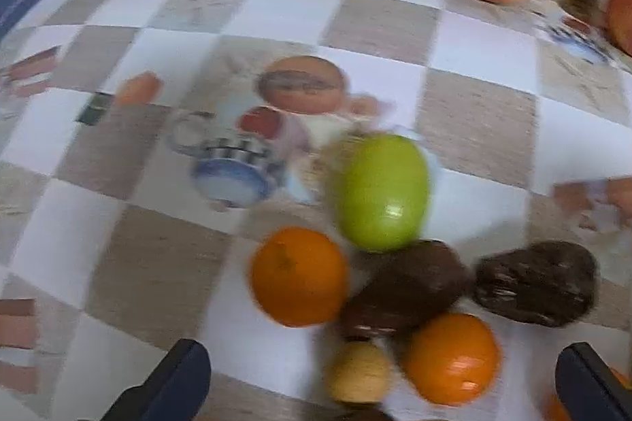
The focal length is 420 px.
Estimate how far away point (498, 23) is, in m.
0.254
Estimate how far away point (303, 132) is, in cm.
21.0
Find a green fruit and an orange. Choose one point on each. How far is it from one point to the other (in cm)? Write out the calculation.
Green fruit: pixel (385, 179), depth ≈ 16.4 cm
Orange: pixel (453, 360), depth ≈ 14.2 cm
Offset across the image ≈ 7.0 cm
Depth offset = 16.4 − 14.2 = 2.2 cm
Distance = √(offset across the image² + depth offset²) = √(7.0² + 2.2²) = 7.3 cm
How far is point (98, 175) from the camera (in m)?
0.194
